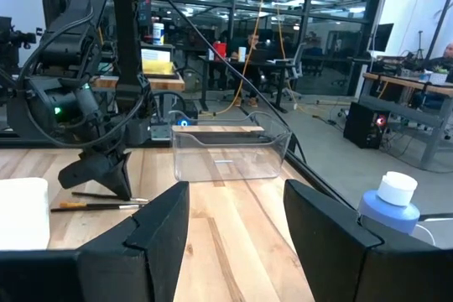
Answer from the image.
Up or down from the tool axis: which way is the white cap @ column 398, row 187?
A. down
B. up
A. down
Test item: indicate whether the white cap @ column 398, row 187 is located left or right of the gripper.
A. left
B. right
B. right
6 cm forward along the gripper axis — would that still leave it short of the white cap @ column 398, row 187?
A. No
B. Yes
B. Yes
